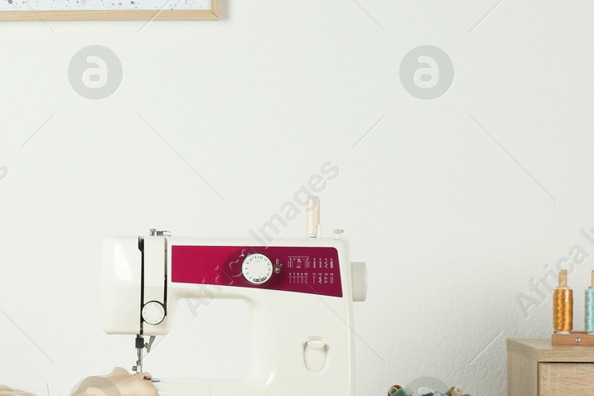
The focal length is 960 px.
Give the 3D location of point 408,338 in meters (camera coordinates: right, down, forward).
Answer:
(0.27, 0.34, 2.30)

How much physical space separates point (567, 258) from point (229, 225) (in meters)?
0.81

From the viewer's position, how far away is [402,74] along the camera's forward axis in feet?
7.63

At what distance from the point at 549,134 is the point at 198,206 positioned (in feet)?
2.80

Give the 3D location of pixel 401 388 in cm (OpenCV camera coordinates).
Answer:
(22, 40, 203)

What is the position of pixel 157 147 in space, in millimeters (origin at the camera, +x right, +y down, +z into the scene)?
(-332, -121, 2295)

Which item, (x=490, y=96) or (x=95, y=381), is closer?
(x=95, y=381)

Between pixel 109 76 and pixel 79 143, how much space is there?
0.58 ft

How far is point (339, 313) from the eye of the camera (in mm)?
1716

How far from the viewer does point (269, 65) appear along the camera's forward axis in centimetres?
232

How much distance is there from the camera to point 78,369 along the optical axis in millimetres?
2258

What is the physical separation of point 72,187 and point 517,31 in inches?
44.2

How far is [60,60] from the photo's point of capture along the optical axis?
2.30m

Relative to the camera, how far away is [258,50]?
232 centimetres

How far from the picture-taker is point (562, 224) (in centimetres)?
231

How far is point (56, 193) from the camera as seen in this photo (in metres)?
2.28

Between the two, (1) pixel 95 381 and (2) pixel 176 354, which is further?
(2) pixel 176 354

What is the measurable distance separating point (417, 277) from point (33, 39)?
3.54 ft

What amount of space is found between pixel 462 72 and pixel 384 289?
0.55 metres

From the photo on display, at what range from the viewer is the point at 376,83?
2319 mm

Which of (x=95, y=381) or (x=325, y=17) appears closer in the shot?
(x=95, y=381)
